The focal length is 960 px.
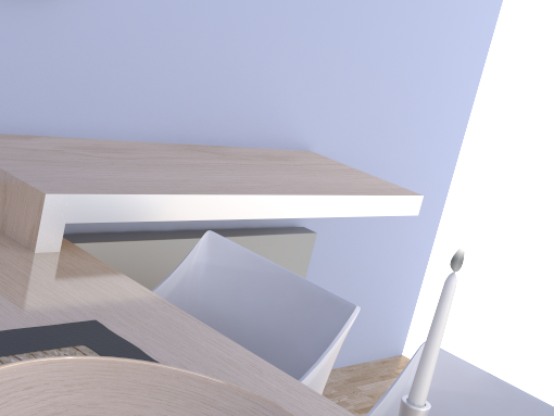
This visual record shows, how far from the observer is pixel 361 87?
3197 millimetres

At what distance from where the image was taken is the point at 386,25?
10.4 ft

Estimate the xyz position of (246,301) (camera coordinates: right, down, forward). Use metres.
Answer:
(-0.07, 0.20, 2.04)

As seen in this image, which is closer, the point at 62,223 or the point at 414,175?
the point at 62,223

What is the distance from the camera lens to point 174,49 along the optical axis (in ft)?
8.47

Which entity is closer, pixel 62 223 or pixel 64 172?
pixel 62 223

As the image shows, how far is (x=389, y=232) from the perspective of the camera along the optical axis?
142 inches

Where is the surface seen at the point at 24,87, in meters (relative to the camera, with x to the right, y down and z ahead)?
(-0.60, -0.29, 2.30)

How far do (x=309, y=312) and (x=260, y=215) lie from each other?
457mm

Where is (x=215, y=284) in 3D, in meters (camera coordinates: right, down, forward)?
(-0.13, 0.16, 2.07)

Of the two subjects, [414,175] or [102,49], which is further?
[414,175]

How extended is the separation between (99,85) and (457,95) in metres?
1.64

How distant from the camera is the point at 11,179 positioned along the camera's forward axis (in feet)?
6.41

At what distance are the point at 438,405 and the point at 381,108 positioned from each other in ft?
5.79

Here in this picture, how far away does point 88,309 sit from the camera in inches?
66.3

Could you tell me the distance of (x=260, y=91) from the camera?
2866mm

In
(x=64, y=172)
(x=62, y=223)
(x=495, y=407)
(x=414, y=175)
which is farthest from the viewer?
(x=414, y=175)

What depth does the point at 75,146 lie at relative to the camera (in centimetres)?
235

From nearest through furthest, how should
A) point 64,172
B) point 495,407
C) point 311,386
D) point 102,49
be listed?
1. point 495,407
2. point 311,386
3. point 64,172
4. point 102,49

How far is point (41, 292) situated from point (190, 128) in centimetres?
109

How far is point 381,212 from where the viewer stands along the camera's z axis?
8.86 feet

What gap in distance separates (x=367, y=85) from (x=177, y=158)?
949 mm

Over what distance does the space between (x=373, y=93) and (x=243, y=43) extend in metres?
0.66
